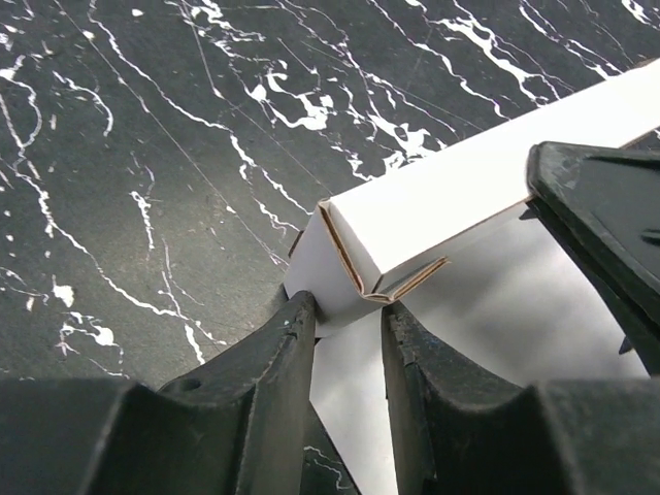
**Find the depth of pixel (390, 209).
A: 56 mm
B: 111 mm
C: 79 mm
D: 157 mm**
B

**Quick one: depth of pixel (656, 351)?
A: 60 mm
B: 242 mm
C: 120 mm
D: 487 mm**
C

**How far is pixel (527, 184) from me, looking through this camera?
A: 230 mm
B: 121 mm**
B

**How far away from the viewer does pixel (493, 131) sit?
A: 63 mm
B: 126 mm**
B

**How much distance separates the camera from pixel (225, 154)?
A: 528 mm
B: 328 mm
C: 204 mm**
C

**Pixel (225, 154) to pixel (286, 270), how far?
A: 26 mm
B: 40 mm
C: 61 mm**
C

